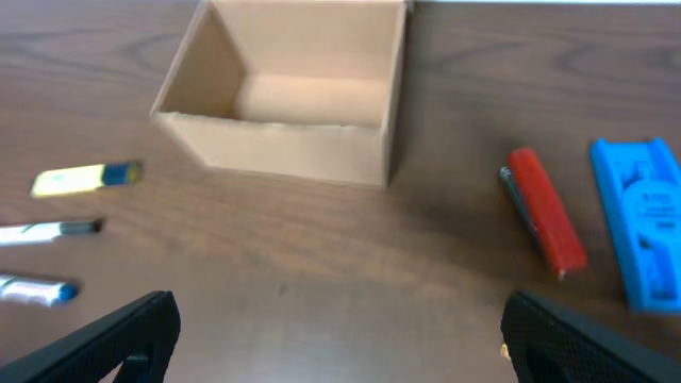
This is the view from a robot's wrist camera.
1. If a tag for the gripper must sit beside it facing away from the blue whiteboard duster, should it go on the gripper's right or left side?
left
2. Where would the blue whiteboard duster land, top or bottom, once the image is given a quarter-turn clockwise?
bottom
